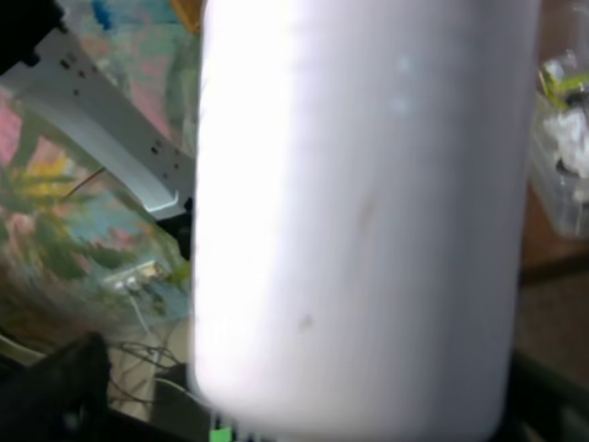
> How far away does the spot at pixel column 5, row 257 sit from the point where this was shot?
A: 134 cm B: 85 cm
A
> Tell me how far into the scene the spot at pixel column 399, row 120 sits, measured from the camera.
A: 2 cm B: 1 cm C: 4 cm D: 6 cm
D
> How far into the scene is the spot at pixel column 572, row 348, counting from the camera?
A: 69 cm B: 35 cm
B
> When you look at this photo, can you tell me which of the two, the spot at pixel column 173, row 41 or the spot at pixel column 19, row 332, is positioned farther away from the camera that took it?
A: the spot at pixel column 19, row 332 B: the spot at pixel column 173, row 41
A
